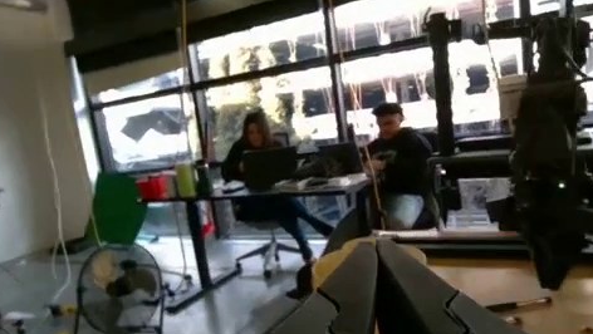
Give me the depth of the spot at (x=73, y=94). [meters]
4.82
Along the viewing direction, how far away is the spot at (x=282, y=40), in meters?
3.85
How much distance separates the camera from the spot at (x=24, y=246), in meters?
4.28
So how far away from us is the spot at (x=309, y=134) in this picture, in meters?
3.81
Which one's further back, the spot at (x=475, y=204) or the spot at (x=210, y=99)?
spot at (x=210, y=99)
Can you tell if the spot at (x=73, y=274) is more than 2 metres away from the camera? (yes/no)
yes
